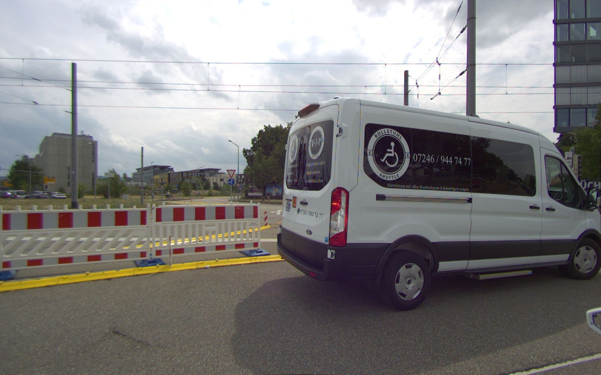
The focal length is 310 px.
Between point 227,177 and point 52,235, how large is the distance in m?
20.0

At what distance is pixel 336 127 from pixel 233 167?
25.3 metres

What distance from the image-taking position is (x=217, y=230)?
8.82m

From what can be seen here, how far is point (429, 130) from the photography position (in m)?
3.87

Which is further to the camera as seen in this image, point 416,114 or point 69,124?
point 69,124

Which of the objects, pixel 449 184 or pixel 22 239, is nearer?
pixel 449 184

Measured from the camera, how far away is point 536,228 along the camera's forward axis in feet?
15.5

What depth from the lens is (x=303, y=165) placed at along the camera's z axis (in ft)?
11.6

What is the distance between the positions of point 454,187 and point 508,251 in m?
1.57

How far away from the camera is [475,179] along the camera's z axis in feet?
14.0

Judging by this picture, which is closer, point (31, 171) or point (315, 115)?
point (315, 115)

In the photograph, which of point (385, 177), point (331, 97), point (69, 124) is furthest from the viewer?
point (69, 124)

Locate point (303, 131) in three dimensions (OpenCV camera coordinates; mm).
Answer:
(6, -669, 3665)

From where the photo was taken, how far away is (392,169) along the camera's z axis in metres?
3.58

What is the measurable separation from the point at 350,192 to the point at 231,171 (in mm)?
25382

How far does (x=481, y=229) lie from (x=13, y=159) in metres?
102

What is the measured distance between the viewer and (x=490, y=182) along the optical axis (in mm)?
4323

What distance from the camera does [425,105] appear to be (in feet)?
12.7

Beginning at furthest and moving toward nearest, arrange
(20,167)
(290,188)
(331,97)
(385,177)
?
(20,167) → (290,188) → (385,177) → (331,97)

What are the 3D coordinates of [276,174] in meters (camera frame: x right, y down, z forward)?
(-0.38, -0.21, 4.46)

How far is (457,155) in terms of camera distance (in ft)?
13.1

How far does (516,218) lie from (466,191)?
42.7 inches

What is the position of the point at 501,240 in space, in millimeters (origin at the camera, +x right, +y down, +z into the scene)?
(2781, 684, 4317)
